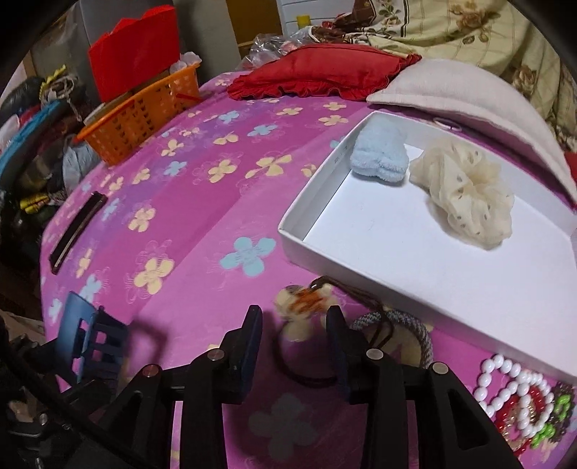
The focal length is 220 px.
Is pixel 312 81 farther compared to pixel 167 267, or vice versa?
pixel 312 81

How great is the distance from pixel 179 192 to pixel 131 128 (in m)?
0.271

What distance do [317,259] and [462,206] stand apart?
0.118 m

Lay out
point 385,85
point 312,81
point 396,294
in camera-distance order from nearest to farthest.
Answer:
1. point 396,294
2. point 385,85
3. point 312,81

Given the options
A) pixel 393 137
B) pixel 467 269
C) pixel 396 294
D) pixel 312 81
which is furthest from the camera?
pixel 312 81

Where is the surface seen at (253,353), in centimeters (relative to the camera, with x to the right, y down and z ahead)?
(-1.6, 4.1, 8.8)

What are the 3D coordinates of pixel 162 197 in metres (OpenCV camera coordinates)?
(-0.150, -0.069, 0.223)

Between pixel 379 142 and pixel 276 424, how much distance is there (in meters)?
0.214

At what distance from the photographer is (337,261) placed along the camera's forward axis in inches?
4.42

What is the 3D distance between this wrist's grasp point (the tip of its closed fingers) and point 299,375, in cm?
3.5

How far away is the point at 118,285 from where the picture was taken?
165 mm

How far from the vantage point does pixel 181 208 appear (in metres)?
0.205

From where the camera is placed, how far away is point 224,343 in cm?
8.7

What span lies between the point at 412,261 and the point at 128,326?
0.730 ft

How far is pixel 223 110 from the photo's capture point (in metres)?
0.350

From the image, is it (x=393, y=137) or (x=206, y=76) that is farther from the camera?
(x=206, y=76)

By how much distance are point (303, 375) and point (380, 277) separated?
0.077 meters

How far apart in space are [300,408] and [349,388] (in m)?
0.054

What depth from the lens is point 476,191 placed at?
125mm

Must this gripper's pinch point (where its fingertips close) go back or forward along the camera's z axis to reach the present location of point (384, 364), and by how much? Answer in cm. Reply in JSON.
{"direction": "back", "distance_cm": 5.9}

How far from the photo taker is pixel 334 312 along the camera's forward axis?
0.109 m

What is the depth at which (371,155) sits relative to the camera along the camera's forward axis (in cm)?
15.9

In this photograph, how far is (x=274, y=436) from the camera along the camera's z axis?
0.306 ft

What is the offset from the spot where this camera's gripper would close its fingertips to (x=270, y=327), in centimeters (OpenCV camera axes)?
(-1.3, 0.7, 0.1)

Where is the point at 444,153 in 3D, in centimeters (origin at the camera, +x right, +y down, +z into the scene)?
(12.5, -8.4, 13.4)

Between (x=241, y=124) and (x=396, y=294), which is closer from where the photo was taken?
(x=396, y=294)

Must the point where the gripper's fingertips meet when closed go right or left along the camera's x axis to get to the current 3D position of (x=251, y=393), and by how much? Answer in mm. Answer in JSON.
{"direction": "left", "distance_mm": 23}
